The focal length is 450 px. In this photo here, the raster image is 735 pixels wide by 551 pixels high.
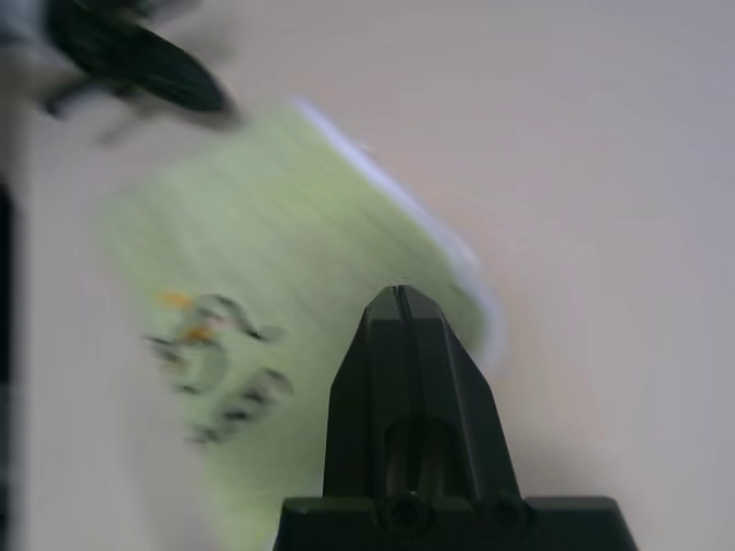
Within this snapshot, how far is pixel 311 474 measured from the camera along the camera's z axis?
0.522 ft

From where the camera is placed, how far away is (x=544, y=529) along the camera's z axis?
0.062 metres

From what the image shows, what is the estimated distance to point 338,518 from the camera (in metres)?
0.061

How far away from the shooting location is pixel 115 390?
19.1cm

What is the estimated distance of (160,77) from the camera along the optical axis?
247 mm

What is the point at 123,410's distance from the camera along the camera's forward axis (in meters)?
0.187

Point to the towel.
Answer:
(265, 299)

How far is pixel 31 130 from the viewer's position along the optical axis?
0.898ft
